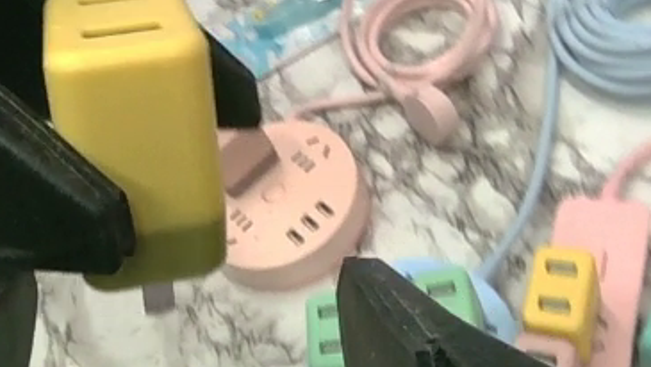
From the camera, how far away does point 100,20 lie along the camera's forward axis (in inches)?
4.82

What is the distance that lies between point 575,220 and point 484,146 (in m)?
0.09

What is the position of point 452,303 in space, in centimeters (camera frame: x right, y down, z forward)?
(5.5, 5.4, 35.8)

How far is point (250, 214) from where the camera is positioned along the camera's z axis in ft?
1.56

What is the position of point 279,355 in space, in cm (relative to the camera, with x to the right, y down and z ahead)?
(-2.8, 10.0, 45.2)

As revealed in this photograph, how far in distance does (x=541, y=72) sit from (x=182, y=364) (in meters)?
0.29

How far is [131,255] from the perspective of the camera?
11.9cm

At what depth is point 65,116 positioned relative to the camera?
0.373 ft

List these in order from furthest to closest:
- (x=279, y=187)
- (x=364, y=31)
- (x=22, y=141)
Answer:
(x=364, y=31) → (x=279, y=187) → (x=22, y=141)

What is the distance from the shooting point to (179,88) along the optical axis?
4.57 inches

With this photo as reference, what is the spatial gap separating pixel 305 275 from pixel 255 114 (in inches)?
12.25

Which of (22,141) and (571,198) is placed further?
(571,198)

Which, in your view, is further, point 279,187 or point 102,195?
point 279,187

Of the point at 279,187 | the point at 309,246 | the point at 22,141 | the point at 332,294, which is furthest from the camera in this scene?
the point at 279,187

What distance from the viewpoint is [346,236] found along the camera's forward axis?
0.46 meters

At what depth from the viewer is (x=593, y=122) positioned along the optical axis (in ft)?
1.55

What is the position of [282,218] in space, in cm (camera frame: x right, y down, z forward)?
(-2.7, 2.1, 46.8)

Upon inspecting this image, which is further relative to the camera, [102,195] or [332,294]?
[332,294]

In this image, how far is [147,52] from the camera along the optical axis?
11.3 centimetres

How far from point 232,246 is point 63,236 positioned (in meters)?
0.35

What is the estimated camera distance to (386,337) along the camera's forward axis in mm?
113

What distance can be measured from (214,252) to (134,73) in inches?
1.38

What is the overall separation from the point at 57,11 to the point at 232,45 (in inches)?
19.11
